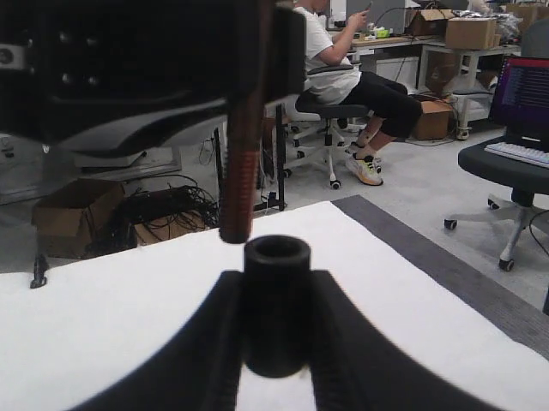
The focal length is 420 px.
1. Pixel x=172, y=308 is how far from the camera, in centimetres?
I'd say 56.6 centimetres.
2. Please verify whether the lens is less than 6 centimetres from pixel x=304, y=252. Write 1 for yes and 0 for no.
0
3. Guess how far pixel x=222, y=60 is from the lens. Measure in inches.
About 4.1 inches from the camera.
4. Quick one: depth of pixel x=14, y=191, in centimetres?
Close to 268.3 centimetres.
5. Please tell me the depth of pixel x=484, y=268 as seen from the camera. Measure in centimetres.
179.9 centimetres, roughly.
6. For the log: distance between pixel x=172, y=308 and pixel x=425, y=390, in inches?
Roughly 21.4 inches in a straight line.
